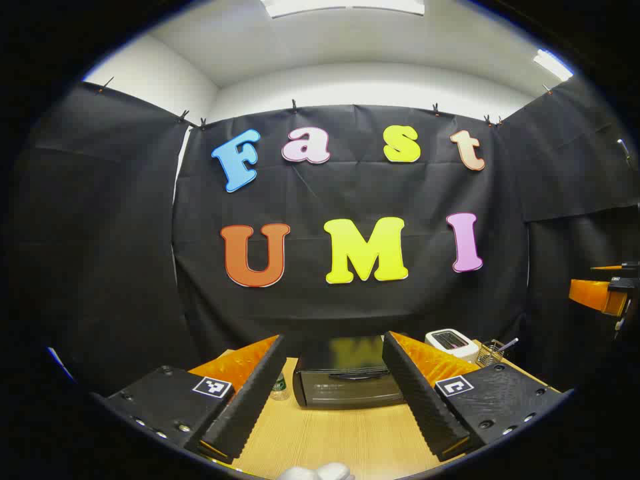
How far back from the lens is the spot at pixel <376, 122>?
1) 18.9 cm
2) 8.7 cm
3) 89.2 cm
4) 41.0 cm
3)
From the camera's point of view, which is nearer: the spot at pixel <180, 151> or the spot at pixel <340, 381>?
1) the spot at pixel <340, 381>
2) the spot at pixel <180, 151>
1)
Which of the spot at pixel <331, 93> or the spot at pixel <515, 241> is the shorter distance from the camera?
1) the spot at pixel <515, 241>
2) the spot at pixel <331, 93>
1)
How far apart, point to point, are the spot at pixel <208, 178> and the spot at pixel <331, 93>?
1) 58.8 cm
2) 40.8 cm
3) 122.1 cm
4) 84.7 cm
4)
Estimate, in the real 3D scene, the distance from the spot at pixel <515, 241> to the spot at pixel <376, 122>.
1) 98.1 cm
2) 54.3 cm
1)
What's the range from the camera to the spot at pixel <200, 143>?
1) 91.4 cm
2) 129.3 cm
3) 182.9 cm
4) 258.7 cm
1)
